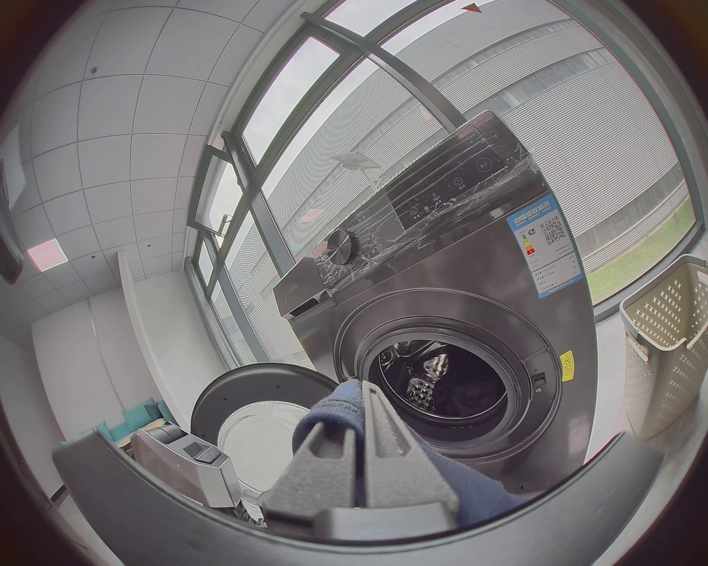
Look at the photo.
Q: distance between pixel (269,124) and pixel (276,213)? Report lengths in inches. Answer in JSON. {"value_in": 33.8}
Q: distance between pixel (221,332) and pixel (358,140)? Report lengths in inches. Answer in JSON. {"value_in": 149.8}
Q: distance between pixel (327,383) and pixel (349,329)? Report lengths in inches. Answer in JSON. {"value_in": 5.9}
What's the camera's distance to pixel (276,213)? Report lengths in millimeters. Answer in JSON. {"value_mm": 1575}
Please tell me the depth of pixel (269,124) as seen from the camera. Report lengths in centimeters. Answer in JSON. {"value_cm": 134.6}
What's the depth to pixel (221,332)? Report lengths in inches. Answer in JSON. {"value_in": 123.8}
